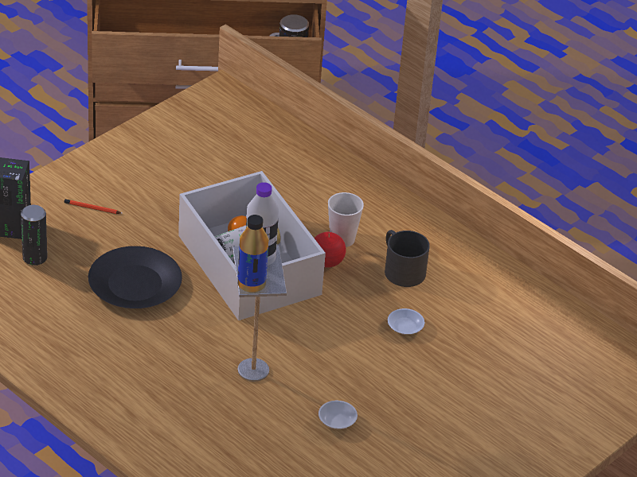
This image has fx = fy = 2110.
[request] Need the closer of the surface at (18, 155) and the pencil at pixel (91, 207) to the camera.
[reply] the pencil at pixel (91, 207)
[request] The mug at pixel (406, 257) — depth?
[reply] 4.5 metres
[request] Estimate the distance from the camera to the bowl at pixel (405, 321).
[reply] 4.5 metres
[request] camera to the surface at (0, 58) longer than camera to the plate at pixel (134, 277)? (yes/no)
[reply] yes
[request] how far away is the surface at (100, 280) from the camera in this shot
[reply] 4.5 metres
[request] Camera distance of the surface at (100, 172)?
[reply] 4.8 metres
